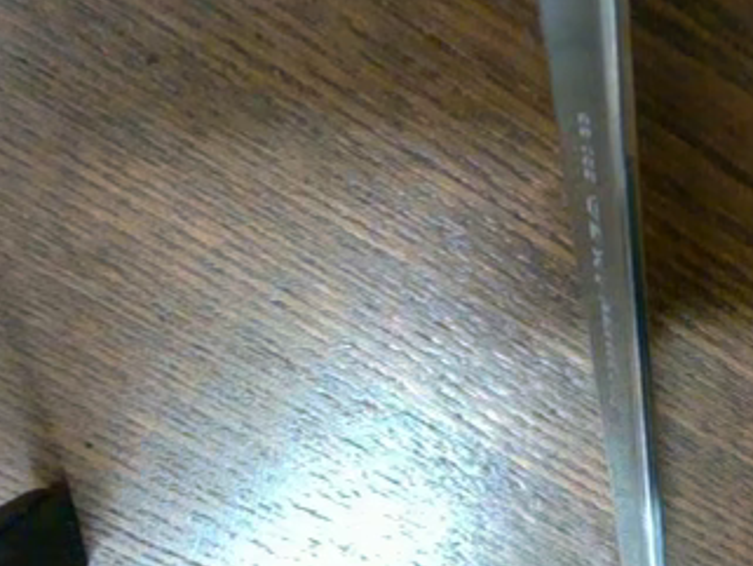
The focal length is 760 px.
gripper-frame vertical shift to the metal handle seen at x=594, y=184 = 1.8 inches up.
the metal handle seen at x=594, y=184 left-right relation to gripper = Right.
camera-to-metal handle seen at x=594, y=184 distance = 3.1 inches.
